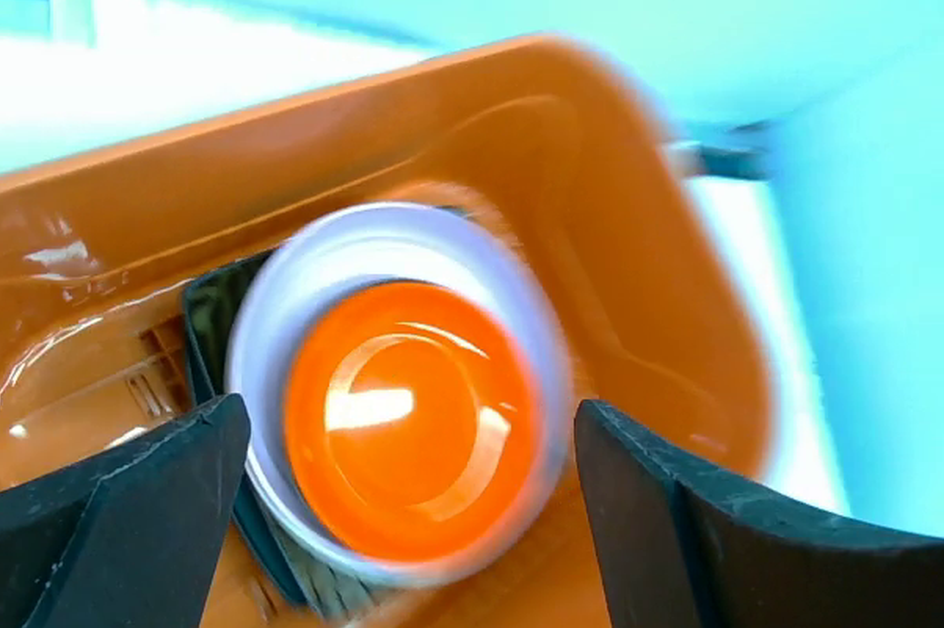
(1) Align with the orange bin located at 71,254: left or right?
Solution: left
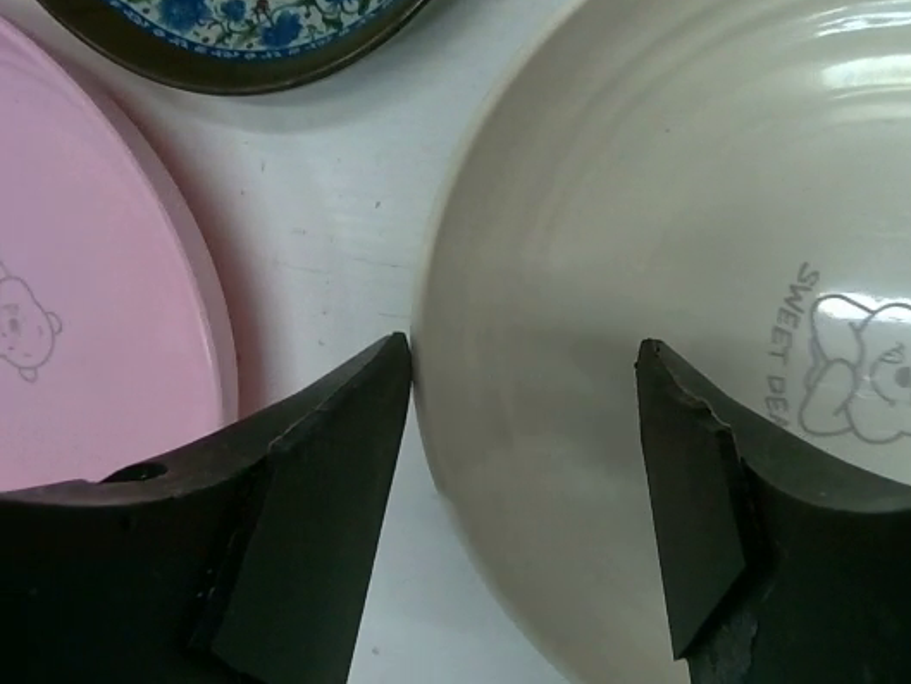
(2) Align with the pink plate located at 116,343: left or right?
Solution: left
